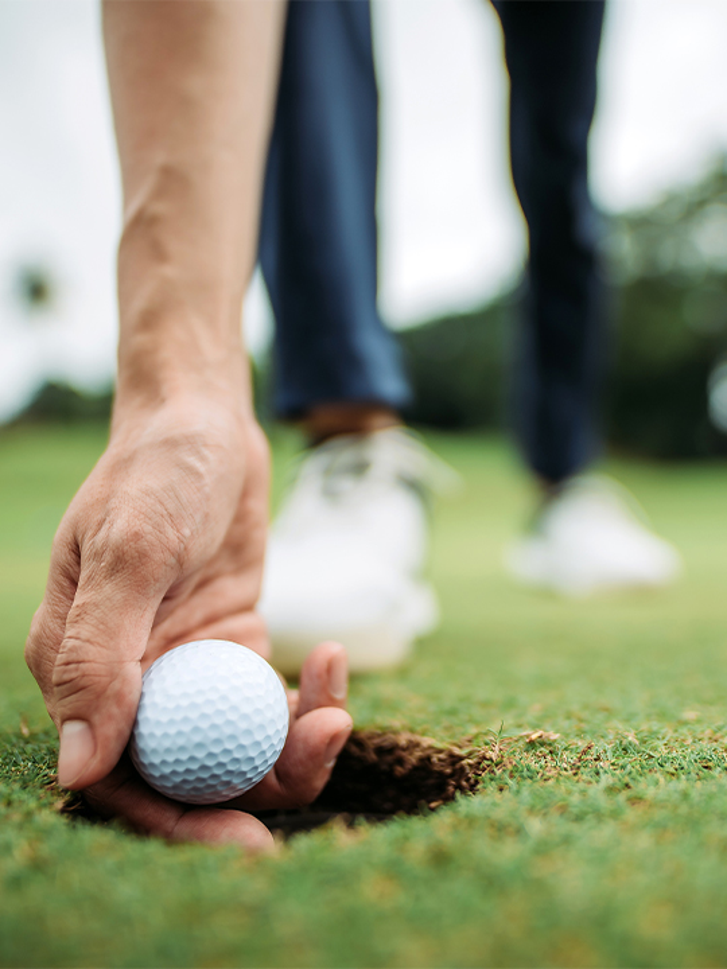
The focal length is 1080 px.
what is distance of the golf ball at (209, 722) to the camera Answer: about 310 mm
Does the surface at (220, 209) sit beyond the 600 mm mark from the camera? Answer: no
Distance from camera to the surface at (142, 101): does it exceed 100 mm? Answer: yes
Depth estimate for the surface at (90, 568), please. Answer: about 296 mm
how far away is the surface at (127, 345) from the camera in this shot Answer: about 347 mm
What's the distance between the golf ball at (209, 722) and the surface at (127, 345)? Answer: about 123 mm
